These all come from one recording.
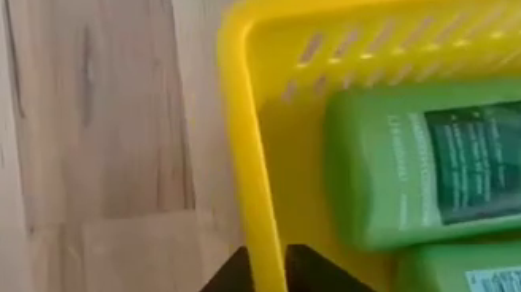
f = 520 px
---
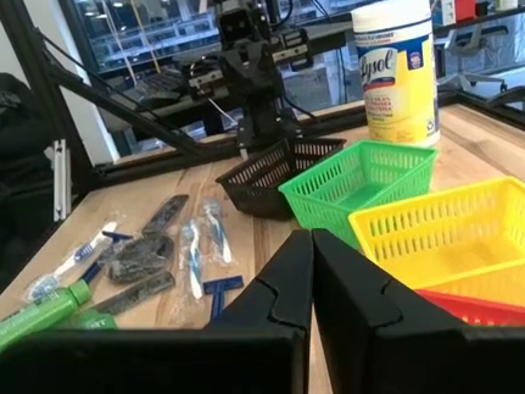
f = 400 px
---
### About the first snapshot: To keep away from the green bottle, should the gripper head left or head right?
left

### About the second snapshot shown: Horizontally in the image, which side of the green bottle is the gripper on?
right

